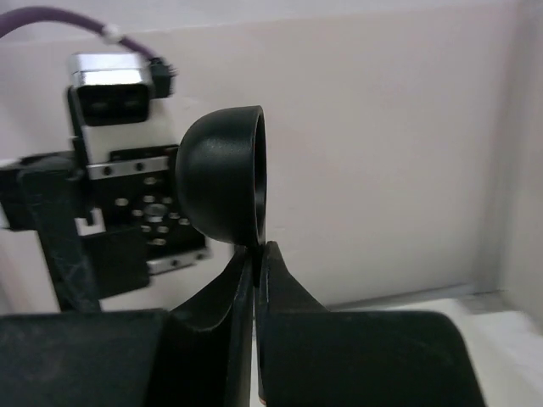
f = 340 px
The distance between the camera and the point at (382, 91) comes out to 59.2 cm.
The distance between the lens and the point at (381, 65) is 57.5 cm.
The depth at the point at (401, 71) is 58.1 cm.
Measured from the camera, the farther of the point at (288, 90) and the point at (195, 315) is the point at (288, 90).
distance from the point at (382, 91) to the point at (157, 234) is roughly 50.2 cm
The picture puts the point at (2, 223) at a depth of 19.0 cm.
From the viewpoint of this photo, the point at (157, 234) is 23.6 cm away.
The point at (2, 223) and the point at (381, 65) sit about 57.3 cm from each other.
